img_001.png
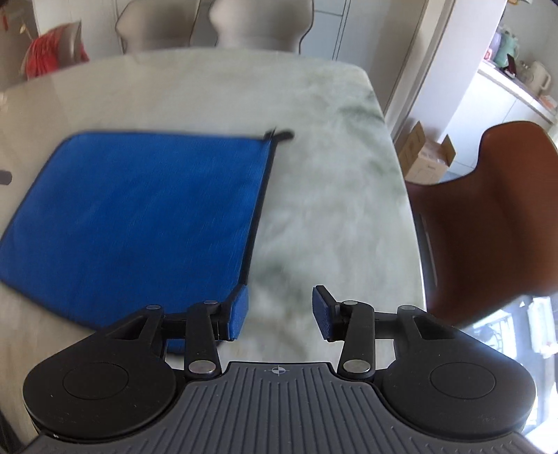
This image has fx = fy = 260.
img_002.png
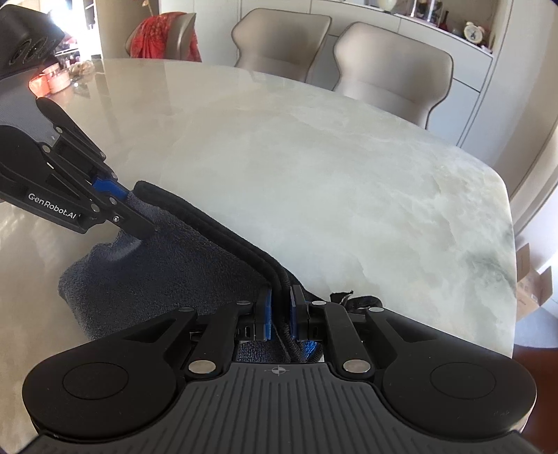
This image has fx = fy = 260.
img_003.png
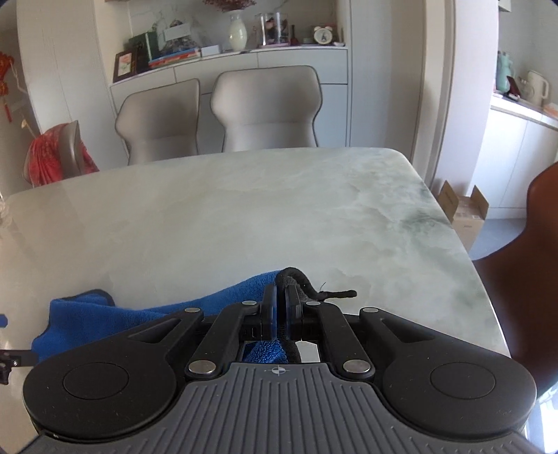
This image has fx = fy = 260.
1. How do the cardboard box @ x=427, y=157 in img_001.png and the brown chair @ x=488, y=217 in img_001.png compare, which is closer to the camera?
Comparing the cardboard box @ x=427, y=157 in img_001.png with the brown chair @ x=488, y=217 in img_001.png, the nearer to the camera is the brown chair.
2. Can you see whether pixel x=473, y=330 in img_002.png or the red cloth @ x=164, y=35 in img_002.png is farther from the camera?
Between the red cloth @ x=164, y=35 in img_002.png and pixel x=473, y=330 in img_002.png, the one that lies farther from the camera is the red cloth @ x=164, y=35 in img_002.png.
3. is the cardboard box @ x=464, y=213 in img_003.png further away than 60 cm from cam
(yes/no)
yes
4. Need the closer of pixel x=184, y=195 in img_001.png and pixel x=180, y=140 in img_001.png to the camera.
In the depth comparison of pixel x=184, y=195 in img_001.png and pixel x=180, y=140 in img_001.png, the closer one is pixel x=184, y=195 in img_001.png.
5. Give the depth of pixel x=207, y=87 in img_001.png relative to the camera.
Pixel x=207, y=87 in img_001.png sits 43.9 cm from the camera.
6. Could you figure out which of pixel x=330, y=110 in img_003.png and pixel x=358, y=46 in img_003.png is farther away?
Between pixel x=358, y=46 in img_003.png and pixel x=330, y=110 in img_003.png, the one that lies farther from the camera is pixel x=330, y=110 in img_003.png.
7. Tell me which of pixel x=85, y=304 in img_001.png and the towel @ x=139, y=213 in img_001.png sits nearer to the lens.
Between pixel x=85, y=304 in img_001.png and the towel @ x=139, y=213 in img_001.png, the one more in the foreground is pixel x=85, y=304 in img_001.png.
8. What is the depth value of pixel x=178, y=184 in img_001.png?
The estimated depth of pixel x=178, y=184 in img_001.png from the camera is 30.2 cm.
